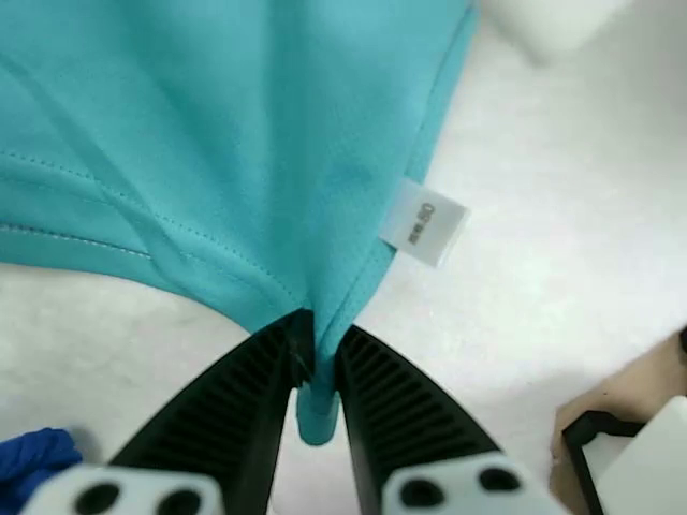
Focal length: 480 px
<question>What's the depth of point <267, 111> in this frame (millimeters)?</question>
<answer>The camera is 133 millimetres from point <267, 111>.</answer>
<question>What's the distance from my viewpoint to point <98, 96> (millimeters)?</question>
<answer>The camera is 135 millimetres from point <98, 96>.</answer>
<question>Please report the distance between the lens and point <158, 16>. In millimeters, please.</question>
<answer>Somewhere near 123 millimetres.</answer>
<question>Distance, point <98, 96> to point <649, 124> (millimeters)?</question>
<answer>~153 millimetres</answer>
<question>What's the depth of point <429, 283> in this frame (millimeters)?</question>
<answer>Estimated at 155 millimetres.</answer>
